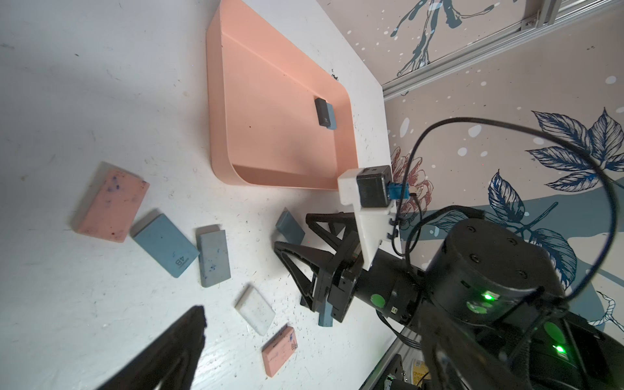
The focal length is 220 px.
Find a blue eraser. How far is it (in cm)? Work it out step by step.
Pixel: (163, 241)
Opposite edges: (147, 225), (188, 266)
Apparent size = √((188 - 147)² + (266 - 225)²) = 58 px
Actual size ≈ 4.3 cm
Distance = focal length · actual size / apparent size = 220 · 4.3 / 58 = 16.3 cm
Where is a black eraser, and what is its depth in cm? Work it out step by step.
Pixel: (319, 102)
Opposite edges: (320, 98), (325, 126)
Apparent size = √((325 - 320)² + (126 - 98)²) = 28 px
Actual size ≈ 4.8 cm
Distance = focal length · actual size / apparent size = 220 · 4.8 / 28 = 37.7 cm
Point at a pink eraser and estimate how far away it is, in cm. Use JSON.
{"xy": [111, 213], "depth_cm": 14.9}
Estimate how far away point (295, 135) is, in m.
0.34
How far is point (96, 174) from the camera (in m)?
0.15
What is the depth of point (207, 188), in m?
0.22
